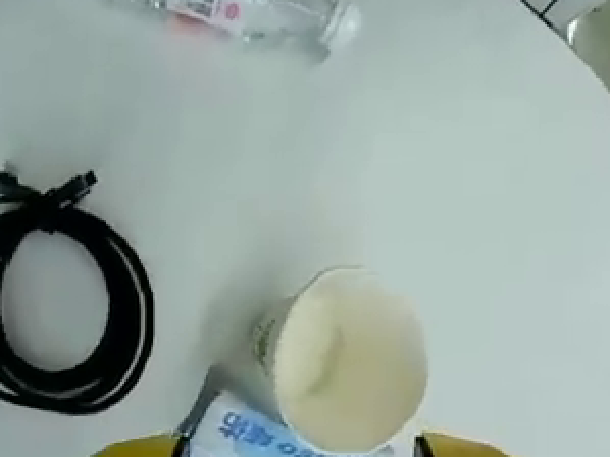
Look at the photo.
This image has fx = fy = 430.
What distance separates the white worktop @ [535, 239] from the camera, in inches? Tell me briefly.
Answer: The camera sees the white worktop @ [535, 239] at a depth of 12.2 inches.
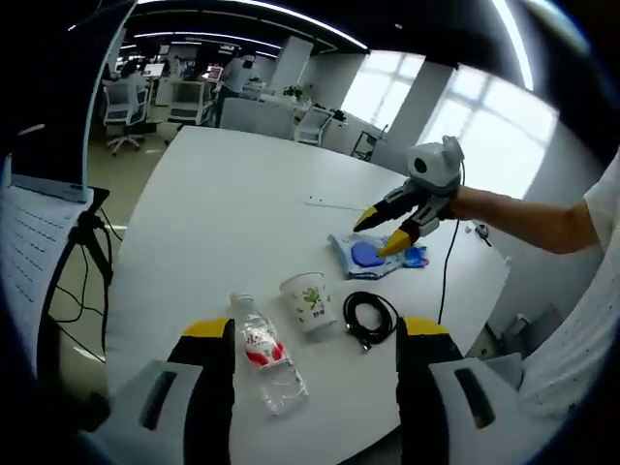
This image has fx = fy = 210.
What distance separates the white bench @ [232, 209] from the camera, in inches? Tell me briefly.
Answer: The camera sees the white bench @ [232, 209] at a depth of 17.4 inches.
